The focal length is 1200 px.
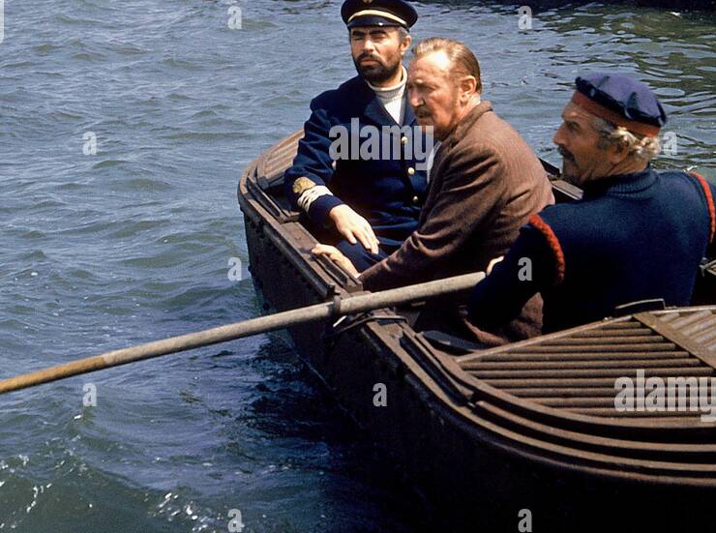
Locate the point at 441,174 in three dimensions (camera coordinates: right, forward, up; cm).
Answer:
(33, 475, 36)

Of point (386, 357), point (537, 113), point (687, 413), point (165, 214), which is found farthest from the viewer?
point (537, 113)

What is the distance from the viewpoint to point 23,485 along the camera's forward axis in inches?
237

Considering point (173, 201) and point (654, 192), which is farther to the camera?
point (173, 201)

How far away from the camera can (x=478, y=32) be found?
1806 centimetres

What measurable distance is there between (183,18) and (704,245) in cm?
2019

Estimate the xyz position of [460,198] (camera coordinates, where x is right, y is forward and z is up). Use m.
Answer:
(0.40, 4.72, 0.27)

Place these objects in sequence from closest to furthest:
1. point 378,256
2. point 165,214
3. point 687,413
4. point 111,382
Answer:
point 687,413, point 378,256, point 111,382, point 165,214

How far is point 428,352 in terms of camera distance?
4451 millimetres

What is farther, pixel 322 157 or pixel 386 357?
pixel 322 157

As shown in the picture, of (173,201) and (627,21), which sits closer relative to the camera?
(173,201)

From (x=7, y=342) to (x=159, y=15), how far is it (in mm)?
17211

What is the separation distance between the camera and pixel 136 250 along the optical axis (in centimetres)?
981

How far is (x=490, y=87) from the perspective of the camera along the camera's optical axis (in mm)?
14363

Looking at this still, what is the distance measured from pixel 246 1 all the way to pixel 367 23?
1926 cm

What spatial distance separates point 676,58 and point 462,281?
34.9 ft

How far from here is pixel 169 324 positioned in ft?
26.8

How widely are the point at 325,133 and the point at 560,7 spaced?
13240 millimetres

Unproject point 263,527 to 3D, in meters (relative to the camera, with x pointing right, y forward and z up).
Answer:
(-0.42, 5.44, -1.16)

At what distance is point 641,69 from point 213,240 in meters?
6.52

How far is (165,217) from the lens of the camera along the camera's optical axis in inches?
419

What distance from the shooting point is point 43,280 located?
9.19 meters

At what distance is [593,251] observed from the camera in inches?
156
